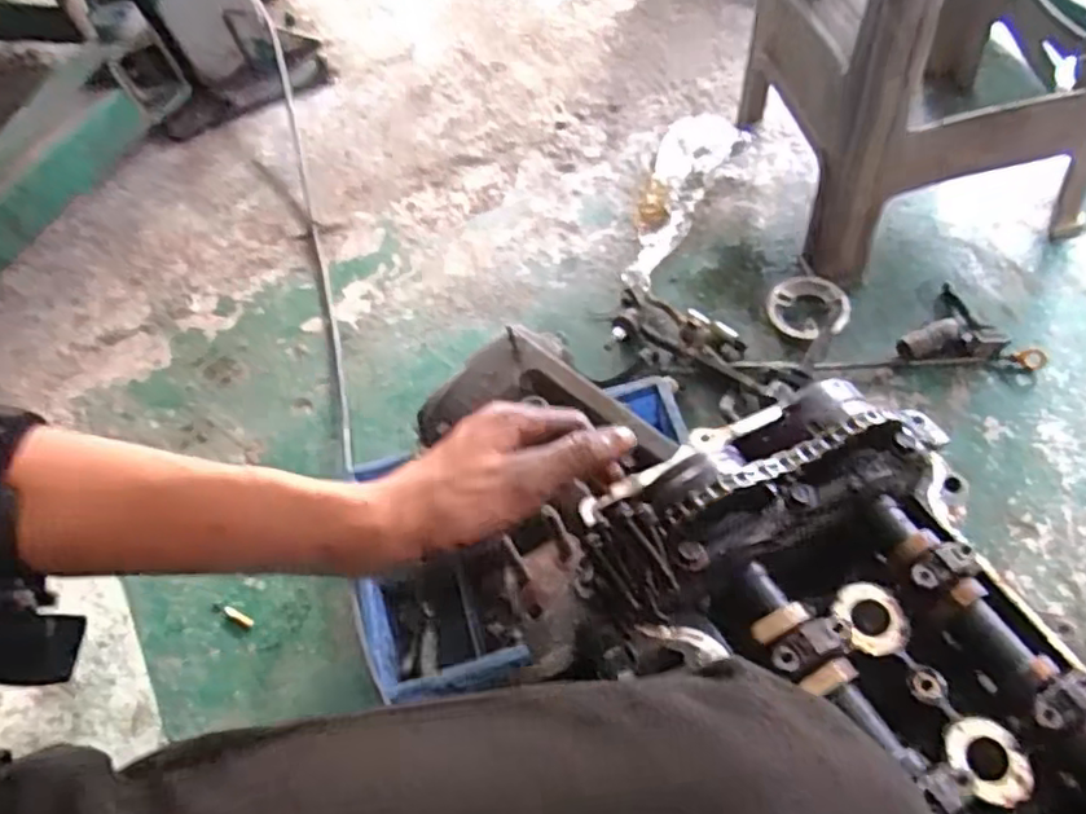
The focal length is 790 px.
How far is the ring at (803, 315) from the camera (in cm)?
123.3
